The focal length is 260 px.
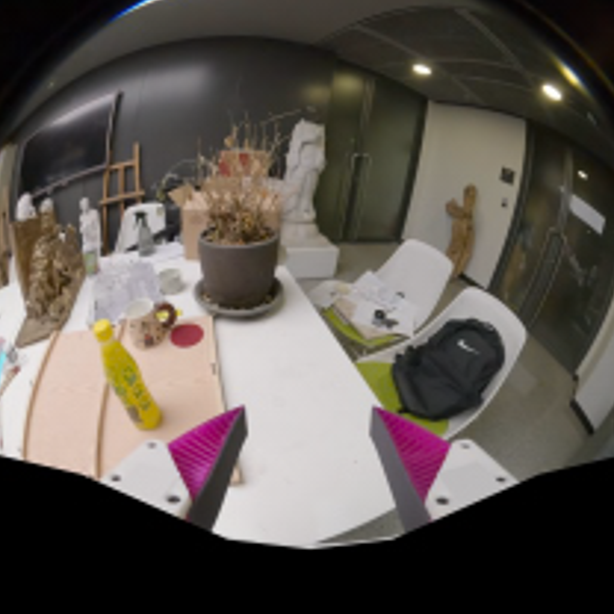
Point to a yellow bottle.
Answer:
(125, 376)

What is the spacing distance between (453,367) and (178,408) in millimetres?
853

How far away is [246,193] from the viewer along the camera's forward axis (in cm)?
65.8

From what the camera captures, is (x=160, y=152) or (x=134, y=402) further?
(x=160, y=152)

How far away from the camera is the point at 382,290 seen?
1442mm

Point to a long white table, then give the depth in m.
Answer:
(299, 385), 0.526 m

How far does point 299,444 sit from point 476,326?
819mm

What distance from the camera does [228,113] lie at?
1.922 metres

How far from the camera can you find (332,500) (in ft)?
1.058

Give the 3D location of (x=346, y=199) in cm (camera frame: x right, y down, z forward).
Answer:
(52.7, -144.5, 322.0)

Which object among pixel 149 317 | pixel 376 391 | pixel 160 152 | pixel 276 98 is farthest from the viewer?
pixel 276 98

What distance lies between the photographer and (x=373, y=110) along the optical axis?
256.7cm

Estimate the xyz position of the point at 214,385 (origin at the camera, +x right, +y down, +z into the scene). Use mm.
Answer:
(-187, 156, 479)

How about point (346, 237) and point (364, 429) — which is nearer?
point (364, 429)

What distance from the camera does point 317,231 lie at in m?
2.488

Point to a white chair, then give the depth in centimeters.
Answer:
(488, 320), 85.1 centimeters

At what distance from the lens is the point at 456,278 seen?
3187mm

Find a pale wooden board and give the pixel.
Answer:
(69,399)

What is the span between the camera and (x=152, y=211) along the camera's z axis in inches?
62.15

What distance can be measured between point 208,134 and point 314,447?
2689mm

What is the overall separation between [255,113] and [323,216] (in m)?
1.622

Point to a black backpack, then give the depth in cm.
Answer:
[447,370], 80.6 cm
